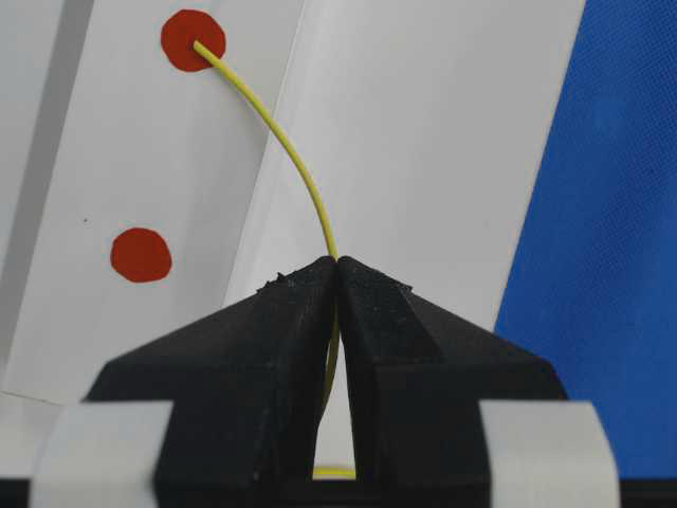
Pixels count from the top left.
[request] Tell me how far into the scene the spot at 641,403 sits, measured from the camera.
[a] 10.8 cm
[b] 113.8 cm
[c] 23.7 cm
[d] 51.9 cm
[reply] c
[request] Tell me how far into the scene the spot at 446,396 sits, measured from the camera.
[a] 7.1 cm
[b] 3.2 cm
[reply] a
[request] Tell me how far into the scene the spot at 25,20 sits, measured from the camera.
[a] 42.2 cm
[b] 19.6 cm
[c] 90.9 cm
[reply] b
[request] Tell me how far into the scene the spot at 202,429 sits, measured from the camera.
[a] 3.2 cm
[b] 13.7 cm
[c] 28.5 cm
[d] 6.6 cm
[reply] d
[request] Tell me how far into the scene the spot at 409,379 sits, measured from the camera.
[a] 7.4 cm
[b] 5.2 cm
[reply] a
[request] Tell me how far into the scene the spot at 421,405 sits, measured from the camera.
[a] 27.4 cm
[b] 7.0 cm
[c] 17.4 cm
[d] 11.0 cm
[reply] b
